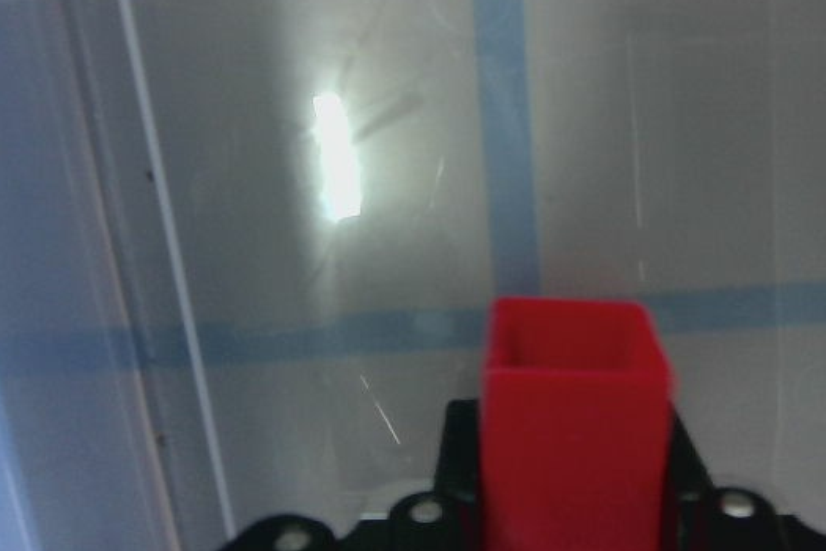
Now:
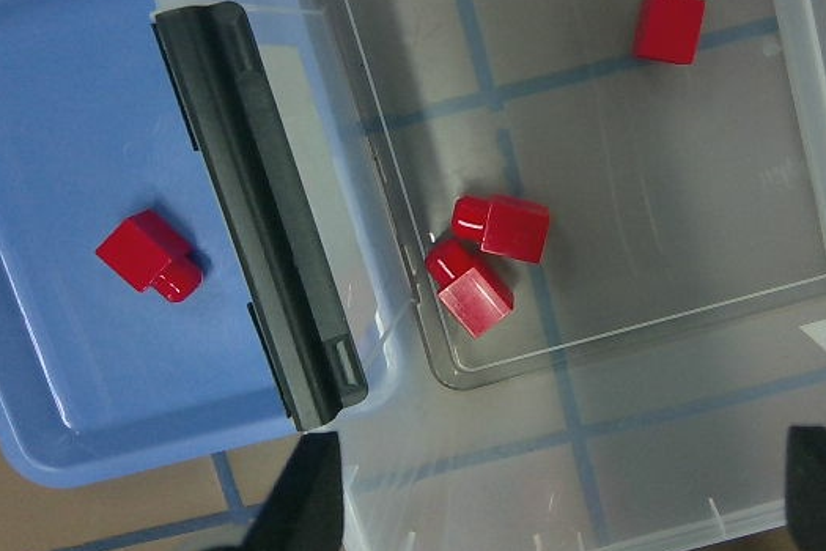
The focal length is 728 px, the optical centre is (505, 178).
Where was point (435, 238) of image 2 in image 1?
out of view
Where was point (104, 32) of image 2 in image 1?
out of view
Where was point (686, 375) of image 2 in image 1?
out of view
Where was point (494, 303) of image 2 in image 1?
out of view
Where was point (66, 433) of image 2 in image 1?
out of view
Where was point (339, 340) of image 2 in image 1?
out of view
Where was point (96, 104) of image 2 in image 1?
out of view
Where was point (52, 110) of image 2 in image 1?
out of view
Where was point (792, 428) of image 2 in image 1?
on the gripper
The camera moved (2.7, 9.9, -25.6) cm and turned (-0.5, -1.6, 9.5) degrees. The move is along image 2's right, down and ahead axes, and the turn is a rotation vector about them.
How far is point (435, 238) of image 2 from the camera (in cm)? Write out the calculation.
Match in image 1: out of view, so can't triangulate
Depth by eye ~ 46.6 cm
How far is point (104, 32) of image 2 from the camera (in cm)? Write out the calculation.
Match in image 1: out of view, so can't triangulate
Depth by eye ~ 44.3 cm
